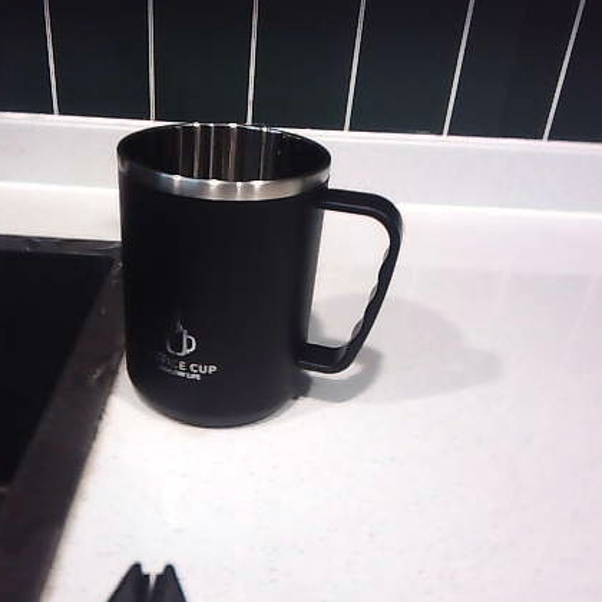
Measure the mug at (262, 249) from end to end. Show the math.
Physical size ≈ 12.8 cm
Edges: (257, 126), (269, 413)
Size in pixels = √((269 − 257)² + (413 − 126)²) = 287 px
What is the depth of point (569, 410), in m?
0.301
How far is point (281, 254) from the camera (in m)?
0.241
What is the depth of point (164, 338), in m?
0.262
